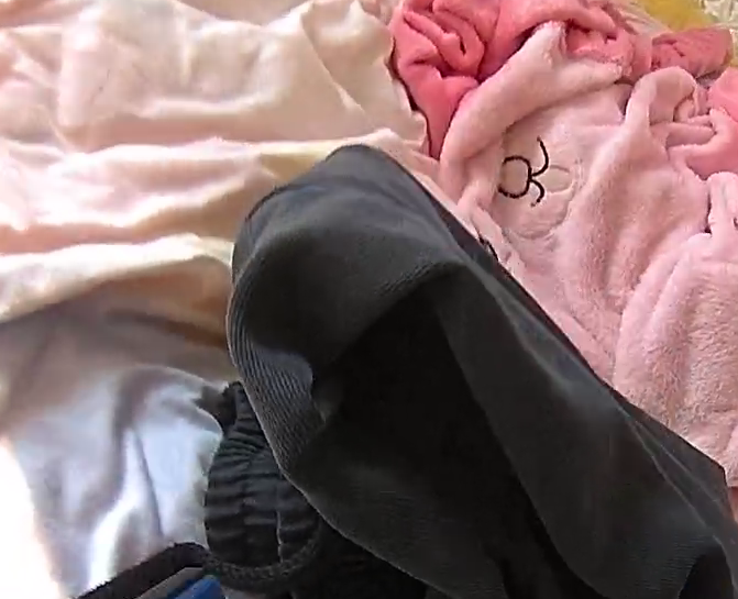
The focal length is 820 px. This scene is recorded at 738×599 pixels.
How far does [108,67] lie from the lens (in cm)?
36.0

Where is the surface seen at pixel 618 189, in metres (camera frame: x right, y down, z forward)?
(0.183, -0.084, 0.592)

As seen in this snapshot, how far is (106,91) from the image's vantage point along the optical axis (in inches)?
13.98

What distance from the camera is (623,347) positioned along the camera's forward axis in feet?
1.888

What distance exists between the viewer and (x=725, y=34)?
99.8 centimetres

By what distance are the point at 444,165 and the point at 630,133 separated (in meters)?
0.152

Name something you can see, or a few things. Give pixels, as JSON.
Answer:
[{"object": "dark garment", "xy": [502, 417]}]

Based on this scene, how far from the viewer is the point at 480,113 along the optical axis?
0.585 metres

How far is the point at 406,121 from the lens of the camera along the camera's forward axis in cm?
52.9

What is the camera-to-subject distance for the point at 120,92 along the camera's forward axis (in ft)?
1.184

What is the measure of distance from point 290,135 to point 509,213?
21.5 centimetres

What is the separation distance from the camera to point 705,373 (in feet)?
1.789

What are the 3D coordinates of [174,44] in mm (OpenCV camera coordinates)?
(-102, -131, 402)
